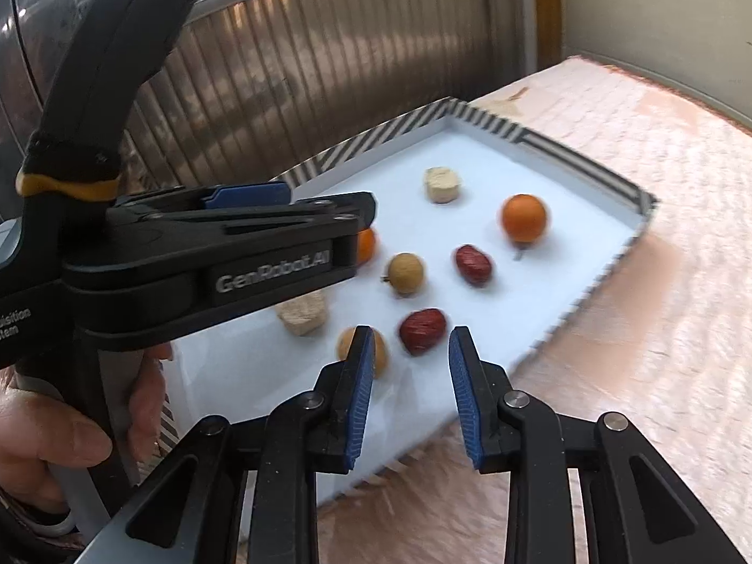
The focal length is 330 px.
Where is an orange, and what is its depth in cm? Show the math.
Pixel: (524, 213)
Endpoints: (512, 197), (537, 239)
Apparent size = √((537 − 512)² + (239 − 197)²) = 49 px
Actual size ≈ 3.0 cm
Depth = focal length × actual size ÷ apparent size = 330 × 3.0 ÷ 49 = 20.2 cm
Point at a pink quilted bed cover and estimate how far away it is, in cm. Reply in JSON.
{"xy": [681, 343], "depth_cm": 14.1}
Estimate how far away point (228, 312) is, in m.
0.067
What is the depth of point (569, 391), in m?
0.142
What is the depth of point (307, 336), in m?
0.189
